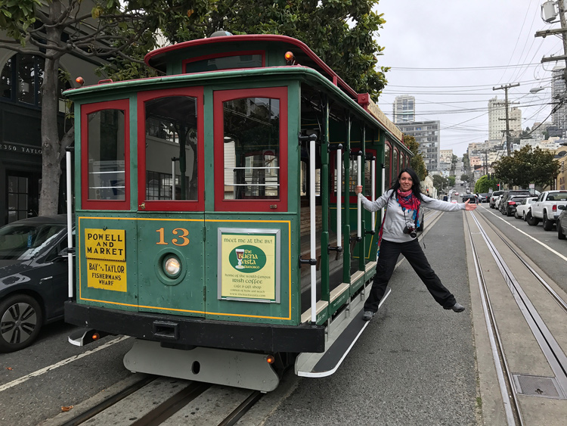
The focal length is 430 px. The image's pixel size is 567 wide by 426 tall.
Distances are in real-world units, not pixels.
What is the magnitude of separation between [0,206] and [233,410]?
1015 centimetres

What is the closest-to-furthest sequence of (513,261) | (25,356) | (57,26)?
1. (25,356)
2. (57,26)
3. (513,261)

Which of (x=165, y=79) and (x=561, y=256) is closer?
(x=165, y=79)

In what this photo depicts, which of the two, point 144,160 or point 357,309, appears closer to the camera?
point 144,160

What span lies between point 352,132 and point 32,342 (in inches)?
198

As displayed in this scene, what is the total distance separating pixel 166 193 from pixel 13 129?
32.1 ft

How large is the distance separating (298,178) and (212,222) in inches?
31.7

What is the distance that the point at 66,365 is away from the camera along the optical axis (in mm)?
4539

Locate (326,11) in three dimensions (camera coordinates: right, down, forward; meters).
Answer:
(0.93, -4.37, 9.24)

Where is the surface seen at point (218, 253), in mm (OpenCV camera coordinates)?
(-525, 332, 3457)

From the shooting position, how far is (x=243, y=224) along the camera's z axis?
3.40 m

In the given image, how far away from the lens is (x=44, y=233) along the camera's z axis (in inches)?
227

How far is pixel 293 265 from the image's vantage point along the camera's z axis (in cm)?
330

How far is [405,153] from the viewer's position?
916 centimetres

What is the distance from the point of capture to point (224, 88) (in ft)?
11.3

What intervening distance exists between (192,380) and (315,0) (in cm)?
825

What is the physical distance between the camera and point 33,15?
623cm

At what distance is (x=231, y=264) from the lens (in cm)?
342

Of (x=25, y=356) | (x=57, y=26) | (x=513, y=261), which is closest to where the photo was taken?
(x=25, y=356)

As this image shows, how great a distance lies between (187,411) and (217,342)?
71 centimetres

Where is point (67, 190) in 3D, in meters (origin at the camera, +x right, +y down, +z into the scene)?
(-2.04, -0.21, 4.02)

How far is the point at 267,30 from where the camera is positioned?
9.32 meters

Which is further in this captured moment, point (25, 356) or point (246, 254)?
point (25, 356)
